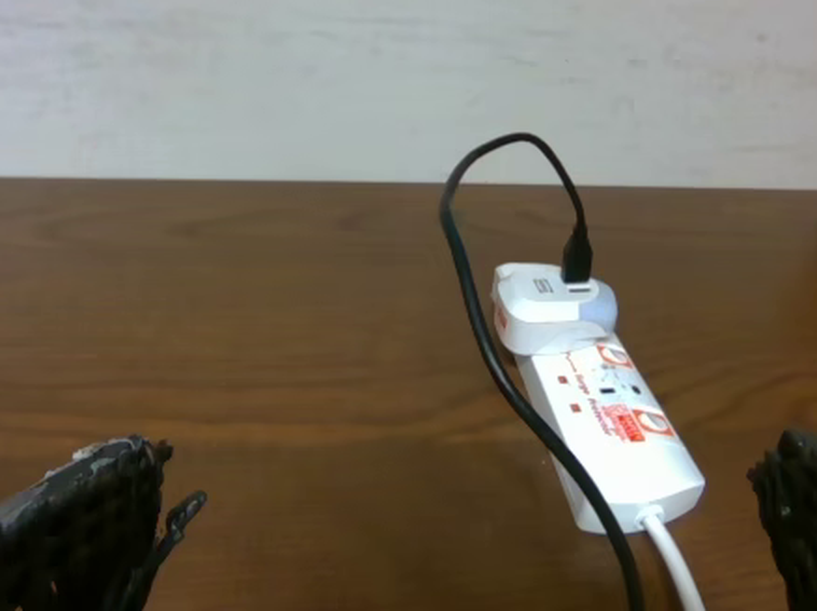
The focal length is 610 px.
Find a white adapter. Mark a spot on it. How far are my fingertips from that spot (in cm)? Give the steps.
Where the fingertips would meet: at (448, 494), depth: about 9.5 cm
White adapter: at (594, 399), depth: about 32.8 cm
Forward = object depth - fingertip depth = 32.8 - 9.5 = 23.3 cm
Right of the fingertips: about 7.8 cm
Down from the fingertips: about 3.4 cm
Straight-line distance = sqrt(forward^2 + right^2 + down^2) = sqrt(23.3^2 + 7.8^2 + 3.4^2) = 24.8 cm
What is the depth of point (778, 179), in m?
0.688
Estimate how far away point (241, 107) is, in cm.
56.7
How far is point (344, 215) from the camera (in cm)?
55.6
